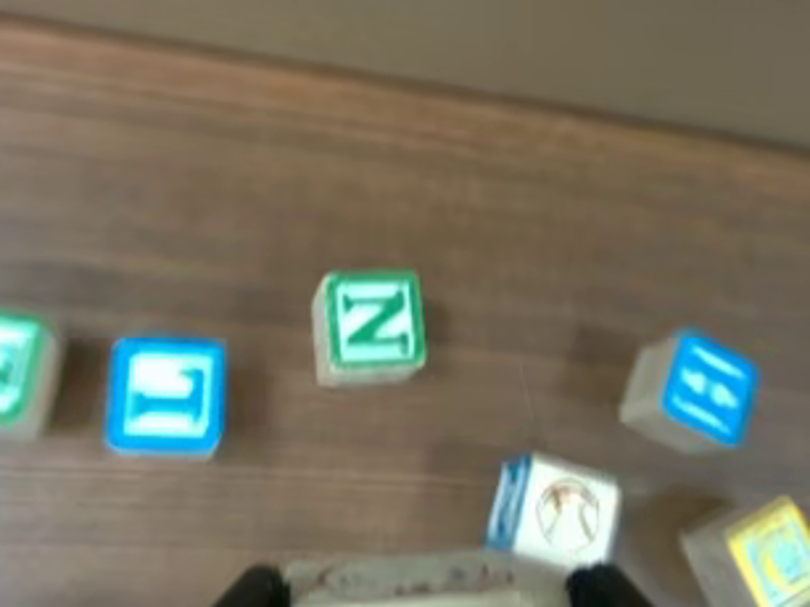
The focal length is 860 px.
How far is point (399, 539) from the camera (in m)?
0.281
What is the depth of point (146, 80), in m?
0.300
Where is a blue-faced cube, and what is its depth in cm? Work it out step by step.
Pixel: (167, 389)
Opposite edges: (166, 336), (166, 455)
Apparent span = 455 − 336 = 119 px
Real span ≈ 3.4 cm
Depth = focal length × real span ÷ apparent span = 860 × 3.4 ÷ 119 = 24.6 cm
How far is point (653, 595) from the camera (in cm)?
29.7
